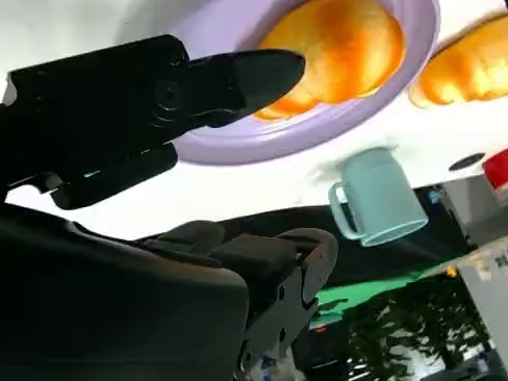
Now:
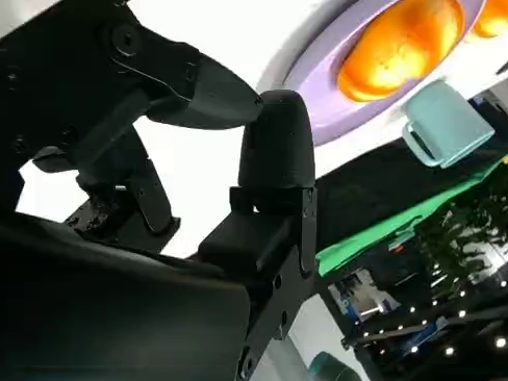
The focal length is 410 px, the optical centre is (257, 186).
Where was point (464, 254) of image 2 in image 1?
[391, 355]
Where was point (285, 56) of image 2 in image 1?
[157, 11]
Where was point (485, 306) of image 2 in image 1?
out of view
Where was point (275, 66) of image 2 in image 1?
[142, 20]
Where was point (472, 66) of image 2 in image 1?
[423, 146]
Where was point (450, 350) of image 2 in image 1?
out of view
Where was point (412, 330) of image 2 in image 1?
out of view
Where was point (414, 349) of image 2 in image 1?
out of view
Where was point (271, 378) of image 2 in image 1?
out of view
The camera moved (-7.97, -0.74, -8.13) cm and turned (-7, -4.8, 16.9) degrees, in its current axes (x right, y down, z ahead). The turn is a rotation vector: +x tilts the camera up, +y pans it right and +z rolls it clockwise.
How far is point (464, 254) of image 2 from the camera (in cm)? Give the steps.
In image 1: (391, 355)
Lens distortion: small
Without the rotation = (391, 355) rotated by (7, 4.8, -16.9) degrees = (461, 254)
Shift in x = 461 − 464 = -3 px, too small to triangulate
Depth by eye ≈ 400.8 cm
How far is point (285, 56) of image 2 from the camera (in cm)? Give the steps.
In image 1: (157, 11)
Lens distortion: small
Without the rotation = (157, 11) rotated by (7, 4.8, -16.9) degrees = (132, -12)
Shift in x = 132 − 285 = -153 px
Pixels from centre = 132 − 257 = -125 px
Depth = (focal length × move right − pixels from centre × move ahead) ÷ shift = (410 × (-7.97) − (-125) × (-8.13)) ÷ (-153) = (-3267.7 − 1016.25) ÷ (-153) = -4283.95 ÷ (-153) = 28.0 cm
